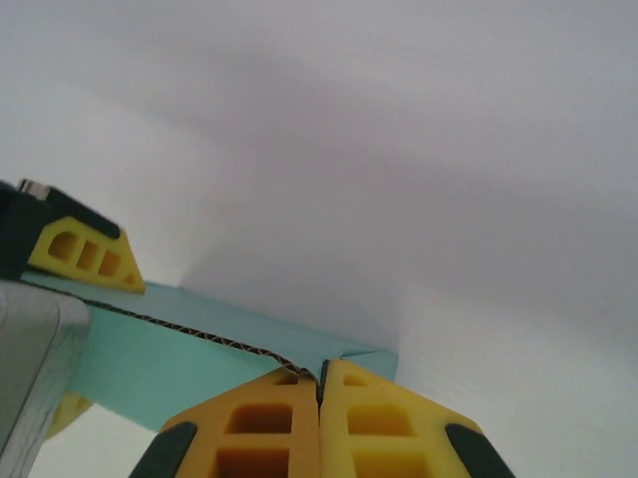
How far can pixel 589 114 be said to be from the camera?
0.666 ft

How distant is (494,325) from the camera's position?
19.4 centimetres

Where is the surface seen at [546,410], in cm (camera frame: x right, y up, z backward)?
(10.4, -8.0, -17.8)

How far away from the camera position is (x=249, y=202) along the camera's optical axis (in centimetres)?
25.9

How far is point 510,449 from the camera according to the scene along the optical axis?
179 mm

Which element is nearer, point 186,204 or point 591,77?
point 591,77

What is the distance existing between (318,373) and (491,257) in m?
0.150

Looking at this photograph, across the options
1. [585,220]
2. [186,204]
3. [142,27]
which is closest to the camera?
[585,220]

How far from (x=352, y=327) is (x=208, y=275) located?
4.02 inches

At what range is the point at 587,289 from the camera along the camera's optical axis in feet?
0.605

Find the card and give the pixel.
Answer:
[198,363]

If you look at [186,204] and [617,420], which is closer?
[617,420]

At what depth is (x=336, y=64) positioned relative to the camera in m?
0.263

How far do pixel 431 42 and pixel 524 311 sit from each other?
171 millimetres

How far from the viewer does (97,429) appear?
254 millimetres

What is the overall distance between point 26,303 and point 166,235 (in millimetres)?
213

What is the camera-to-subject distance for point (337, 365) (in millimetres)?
87

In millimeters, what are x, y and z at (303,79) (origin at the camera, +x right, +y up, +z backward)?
(-12, 111, -269)
